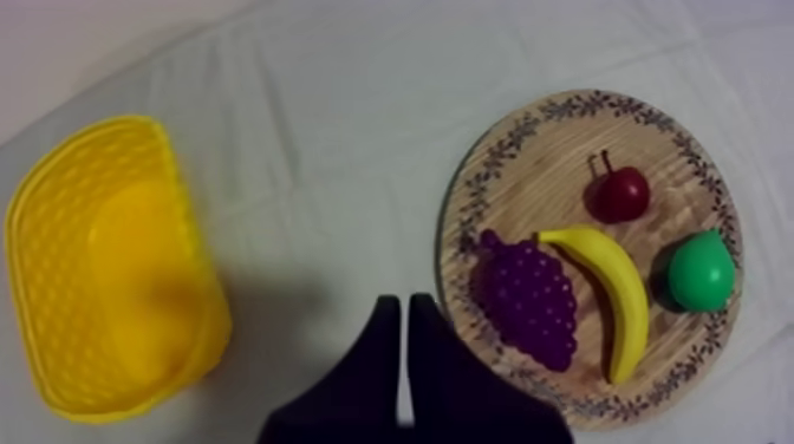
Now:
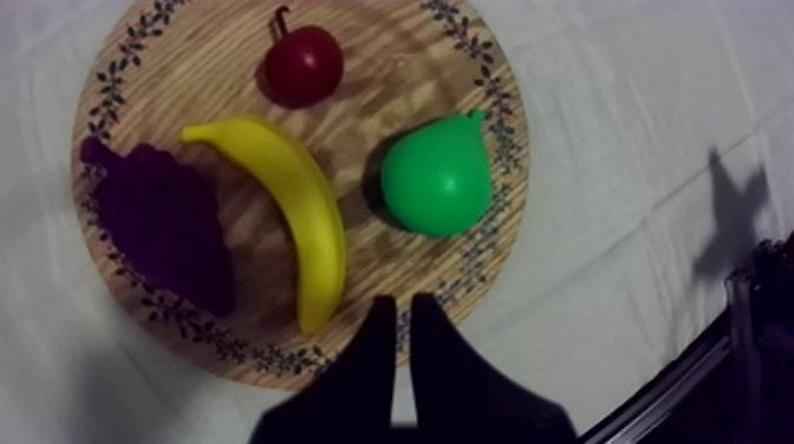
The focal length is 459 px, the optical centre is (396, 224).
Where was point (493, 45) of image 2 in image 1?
[721, 182]
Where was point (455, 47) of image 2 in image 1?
[700, 184]
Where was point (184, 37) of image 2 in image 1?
[533, 162]
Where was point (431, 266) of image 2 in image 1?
[689, 336]
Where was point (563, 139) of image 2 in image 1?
[759, 247]
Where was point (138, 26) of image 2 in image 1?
[496, 148]
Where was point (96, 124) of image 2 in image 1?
[465, 220]
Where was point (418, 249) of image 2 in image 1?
[681, 325]
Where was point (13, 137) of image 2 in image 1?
[370, 219]
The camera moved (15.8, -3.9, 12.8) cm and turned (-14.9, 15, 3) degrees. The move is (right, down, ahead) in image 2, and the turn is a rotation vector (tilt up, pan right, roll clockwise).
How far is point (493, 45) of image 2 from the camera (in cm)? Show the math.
Match in image 1: (721, 182)
Lens distortion: too large to triangulate
Depth ≈ 31.5 cm
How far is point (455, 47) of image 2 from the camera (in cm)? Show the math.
Match in image 1: (700, 184)
Lens distortion: too large to triangulate
Depth ≈ 31.1 cm
